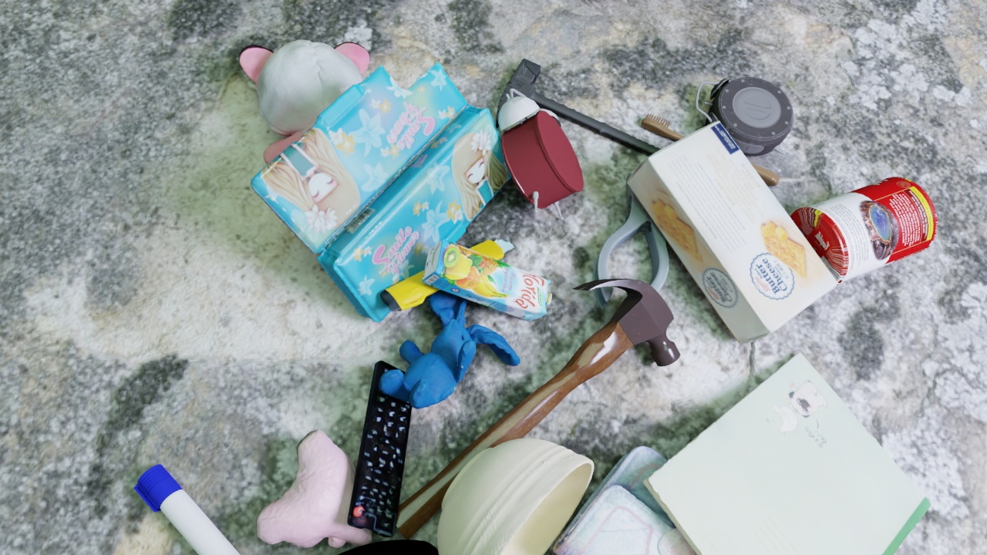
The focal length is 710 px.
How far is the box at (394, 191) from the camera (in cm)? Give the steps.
Opposite edges: (321, 265), (487, 108)
Real span across the view ≈ 21.8 cm
Span in pixels = sqrt((487 - 321)^2 + (265 - 108)^2) = 228 px
Distance from the camera = focal length * real span / span in pixels = 710 * 21.8 / 228 = 67.9 cm
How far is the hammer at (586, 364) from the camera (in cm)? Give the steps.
Opposite edges: (397, 528), (674, 344)
Real span across the view ≈ 30.6 cm
Span in pixels = sqrt((674 - 397)^2 + (528 - 344)^2) = 333 px
Distance from the camera = focal length * real span / span in pixels = 710 * 30.6 / 333 = 65.2 cm
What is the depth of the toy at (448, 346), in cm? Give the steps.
Opposite edges: (464, 299), (402, 401)
Real span across the view ≈ 10.8 cm
Span in pixels = sqrt((464 - 402)^2 + (401 - 299)^2) = 119 px
Distance from the camera = focal length * real span / span in pixels = 710 * 10.8 / 119 = 64.4 cm
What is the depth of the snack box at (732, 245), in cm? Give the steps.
Opposite edges: (667, 146), (791, 319)
Real span across the view ≈ 21.6 cm
Span in pixels = sqrt((791 - 667)^2 + (319 - 146)^2) = 213 px
Distance from the camera = focal length * real span / span in pixels = 710 * 21.6 / 213 = 72.0 cm
